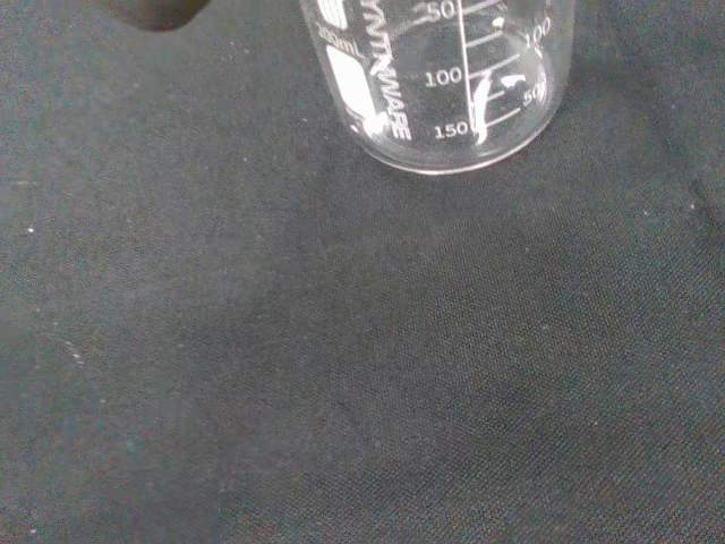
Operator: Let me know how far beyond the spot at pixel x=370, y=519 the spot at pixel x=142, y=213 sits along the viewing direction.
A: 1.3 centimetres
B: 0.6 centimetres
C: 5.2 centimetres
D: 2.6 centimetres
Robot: C
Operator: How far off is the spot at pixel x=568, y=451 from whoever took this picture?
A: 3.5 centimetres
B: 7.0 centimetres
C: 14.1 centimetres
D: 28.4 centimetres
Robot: C
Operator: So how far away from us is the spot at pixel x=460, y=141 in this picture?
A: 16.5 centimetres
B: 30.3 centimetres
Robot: A
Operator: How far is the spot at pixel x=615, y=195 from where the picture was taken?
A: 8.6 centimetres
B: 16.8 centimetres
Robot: B
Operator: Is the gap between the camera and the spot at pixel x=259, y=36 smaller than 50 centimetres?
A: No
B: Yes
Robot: B
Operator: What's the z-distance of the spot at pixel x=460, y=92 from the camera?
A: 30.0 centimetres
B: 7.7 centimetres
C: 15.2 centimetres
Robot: C
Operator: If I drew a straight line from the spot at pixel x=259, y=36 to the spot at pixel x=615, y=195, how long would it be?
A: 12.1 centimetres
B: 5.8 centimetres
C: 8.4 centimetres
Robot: A
